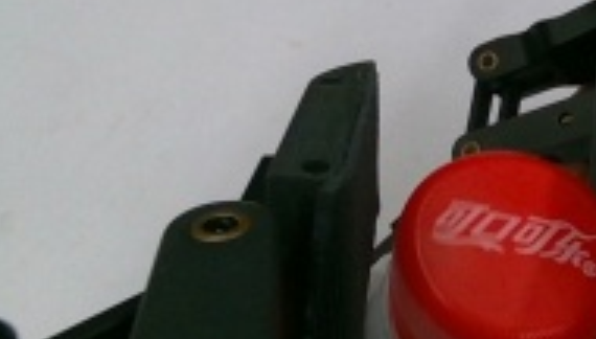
Checking: how far is pixel [588, 221] from my camera right now, in cm?
Answer:
approximately 9.2 centimetres
From the camera, how far is pixel [177, 120], in cm?
Answer:
approximately 33.2 centimetres
need distance pixel [399, 17] to pixel [61, 268]
Report lengths in cm.
Answer:
approximately 19.8 centimetres
